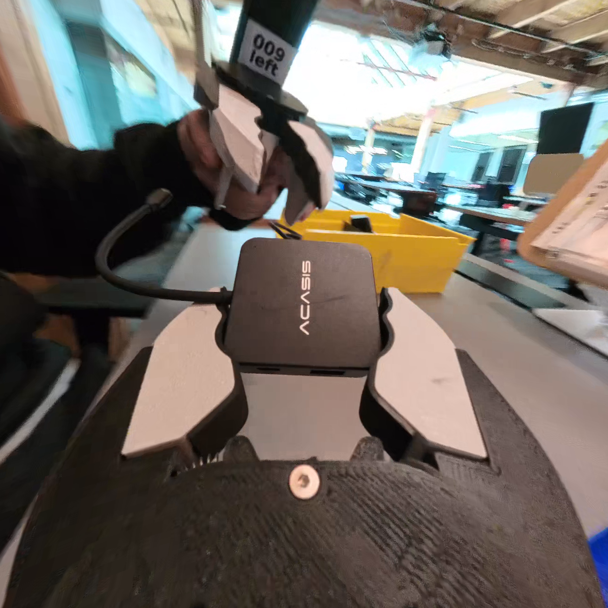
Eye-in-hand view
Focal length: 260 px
how far is the surface at (540, 367) from the surface at (483, 313) in real life
Round it. Just about 12 centimeters.
How much distance separates the camera from the surface at (9, 50)? Round it. That's 51 centimeters.
From where this photo was taken, how far away is the surface at (334, 33)? Round it. The depth is 454 centimeters.
